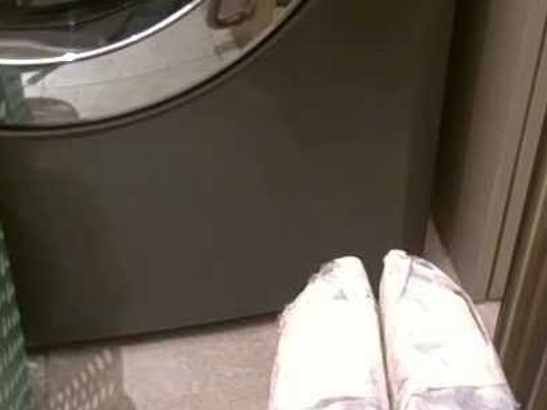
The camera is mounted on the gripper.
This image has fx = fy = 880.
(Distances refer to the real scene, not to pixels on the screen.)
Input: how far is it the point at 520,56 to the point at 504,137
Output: 8.5 cm
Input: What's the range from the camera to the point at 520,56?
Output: 76.6 cm
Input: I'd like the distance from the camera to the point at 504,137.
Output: 82.1 cm
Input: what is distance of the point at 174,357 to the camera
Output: 92.1 cm
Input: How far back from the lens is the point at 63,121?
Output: 73.2 cm
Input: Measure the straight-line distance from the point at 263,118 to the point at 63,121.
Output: 16.8 cm
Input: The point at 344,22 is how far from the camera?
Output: 73.2 cm
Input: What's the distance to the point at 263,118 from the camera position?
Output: 77.5 cm
